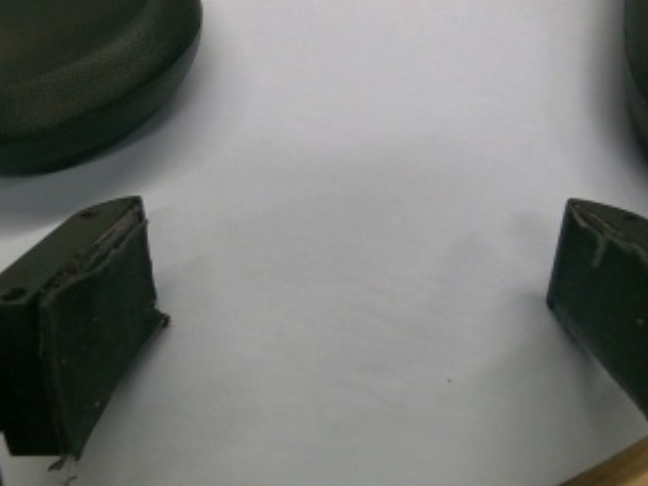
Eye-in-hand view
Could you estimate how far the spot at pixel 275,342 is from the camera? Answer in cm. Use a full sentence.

In this image, the depth of the spot at pixel 275,342 is roughly 10.0 centimetres.

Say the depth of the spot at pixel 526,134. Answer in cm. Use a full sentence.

Measured from the camera, the spot at pixel 526,134 is 13.3 centimetres away.

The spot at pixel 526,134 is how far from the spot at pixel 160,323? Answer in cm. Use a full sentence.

distance from the spot at pixel 160,323 to the spot at pixel 526,134 is roughly 10.3 centimetres

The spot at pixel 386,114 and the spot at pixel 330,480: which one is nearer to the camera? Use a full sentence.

Checking the spot at pixel 386,114 against the spot at pixel 330,480, the one with less depth is the spot at pixel 330,480.

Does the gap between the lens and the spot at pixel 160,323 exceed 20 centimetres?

Nope.

